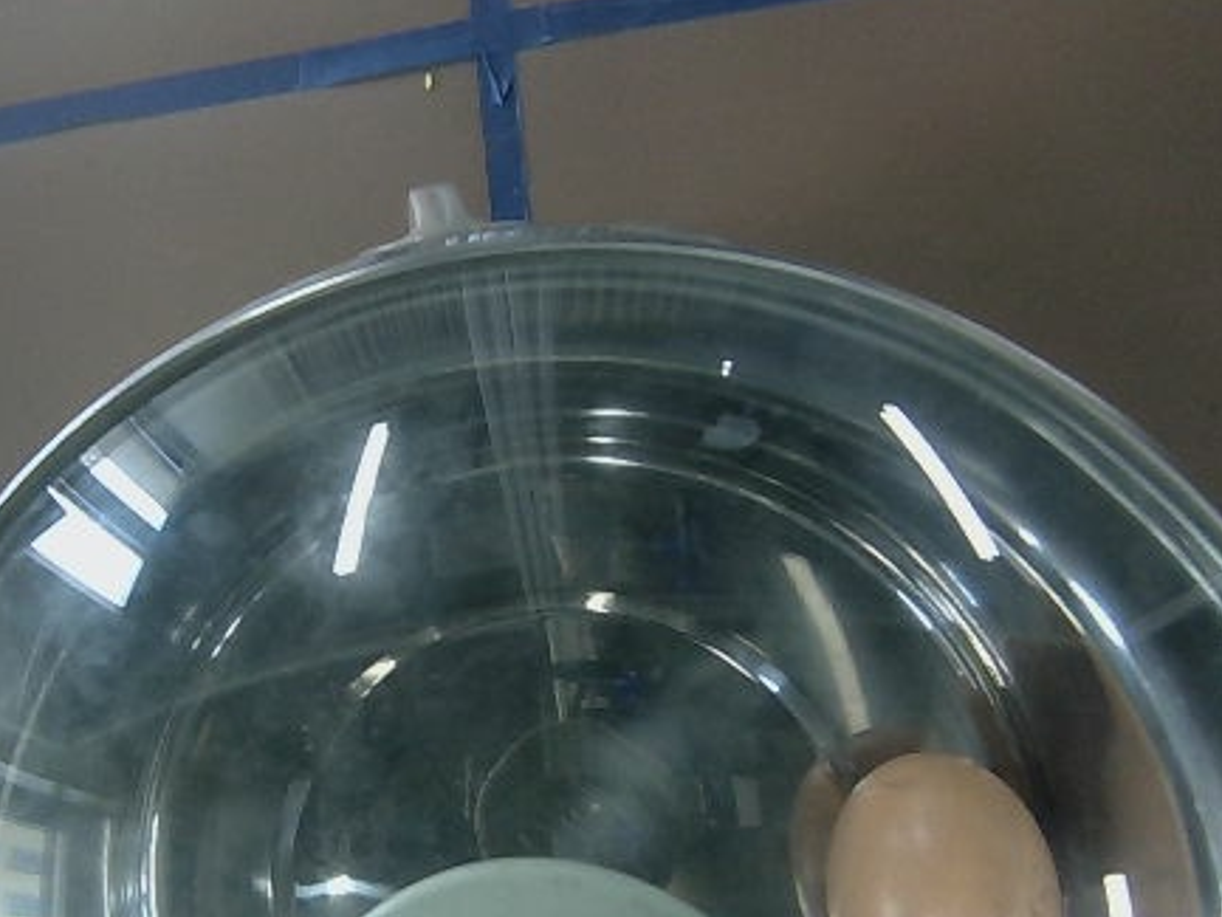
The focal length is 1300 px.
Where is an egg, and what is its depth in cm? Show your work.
Location: (941, 873)
Edges: (828, 904), (1059, 904)
Size in the image = 1059 - 828 = 231 px
Physical size: about 4.1 cm
Depth = focal length * physical size / size in the image = 1300 * 4.1 / 231 = 23.1 cm
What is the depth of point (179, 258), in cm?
33.9
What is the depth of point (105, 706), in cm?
23.8
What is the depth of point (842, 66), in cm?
31.4
